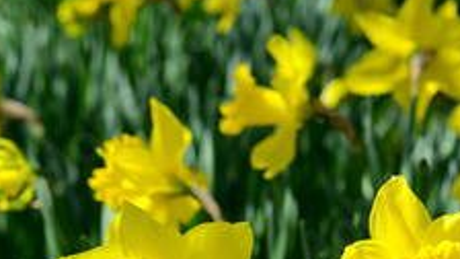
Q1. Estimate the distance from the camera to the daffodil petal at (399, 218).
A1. 27 inches

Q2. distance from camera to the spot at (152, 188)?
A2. 35 inches

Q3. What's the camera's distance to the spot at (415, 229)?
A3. 27 inches

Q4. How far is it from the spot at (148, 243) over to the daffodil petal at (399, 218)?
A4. 4 inches

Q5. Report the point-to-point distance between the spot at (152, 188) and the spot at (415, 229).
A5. 10 inches

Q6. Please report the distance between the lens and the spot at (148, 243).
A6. 27 inches

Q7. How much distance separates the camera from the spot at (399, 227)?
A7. 27 inches

